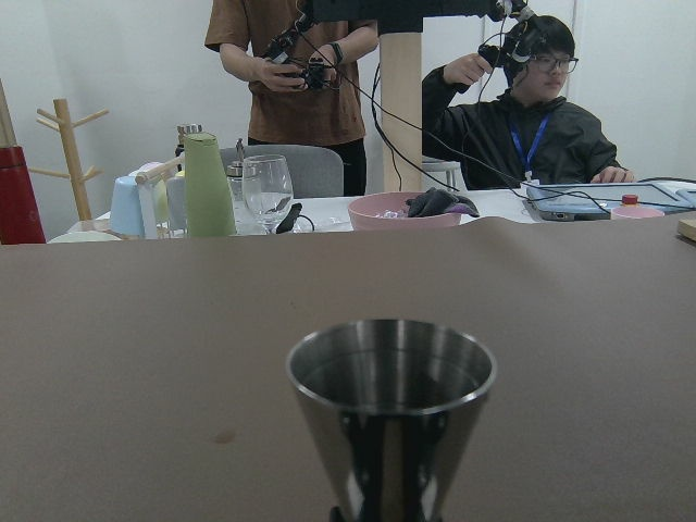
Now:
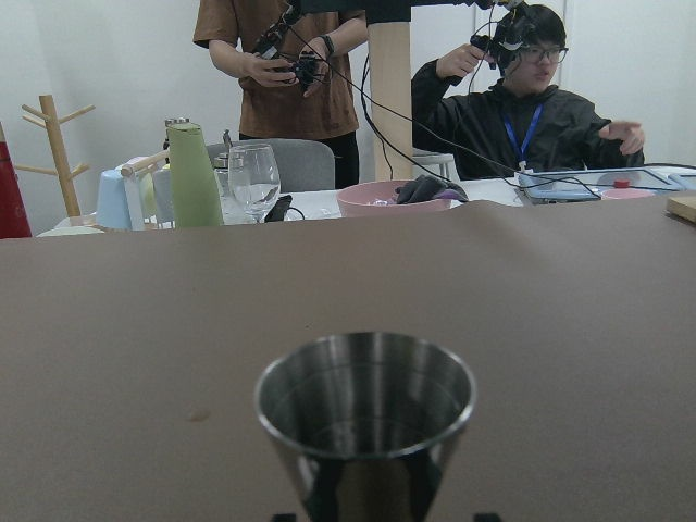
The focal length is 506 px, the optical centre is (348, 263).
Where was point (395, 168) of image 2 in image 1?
[404, 177]
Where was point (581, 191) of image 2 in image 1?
[589, 206]
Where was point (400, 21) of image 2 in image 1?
[412, 31]
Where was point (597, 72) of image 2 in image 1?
[605, 82]
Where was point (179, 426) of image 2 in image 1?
[205, 447]
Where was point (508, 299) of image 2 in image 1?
[522, 322]
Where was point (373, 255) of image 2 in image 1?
[387, 271]
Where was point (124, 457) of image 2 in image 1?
[152, 478]
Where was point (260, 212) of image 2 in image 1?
[272, 222]
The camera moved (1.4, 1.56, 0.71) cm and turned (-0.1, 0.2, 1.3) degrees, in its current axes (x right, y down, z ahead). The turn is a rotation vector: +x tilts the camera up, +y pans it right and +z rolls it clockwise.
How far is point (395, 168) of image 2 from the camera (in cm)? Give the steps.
Same point in image 1: (404, 177)
Lens distortion: small
With the camera's turn undone = (404, 177) rotated by (0.1, -0.2, -1.3) degrees = (400, 175)
Shift in y = 175 - 168 = 7 px, too small to triangulate
Depth ~ 125.9 cm
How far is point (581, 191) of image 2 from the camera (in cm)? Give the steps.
Same point in image 1: (589, 206)
Lens distortion: small
With the camera's turn undone = (589, 206) rotated by (0.1, -0.2, -1.3) degrees = (586, 200)
Shift in y = 200 - 191 = 9 px, too small to triangulate
Depth ~ 104.3 cm
